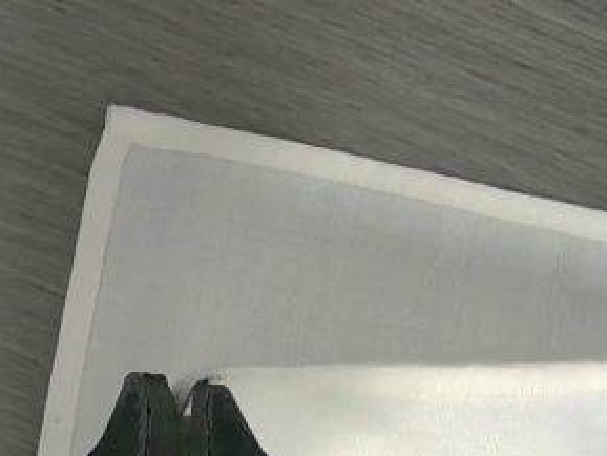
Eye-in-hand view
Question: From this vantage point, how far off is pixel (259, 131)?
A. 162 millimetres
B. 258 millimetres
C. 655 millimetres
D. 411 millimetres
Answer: B

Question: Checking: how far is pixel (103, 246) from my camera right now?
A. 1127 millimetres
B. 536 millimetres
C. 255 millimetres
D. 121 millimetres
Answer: C

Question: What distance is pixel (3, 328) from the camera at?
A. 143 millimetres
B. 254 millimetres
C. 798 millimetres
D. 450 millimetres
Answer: B

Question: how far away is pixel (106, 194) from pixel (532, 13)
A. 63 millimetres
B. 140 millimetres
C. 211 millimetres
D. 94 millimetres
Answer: B

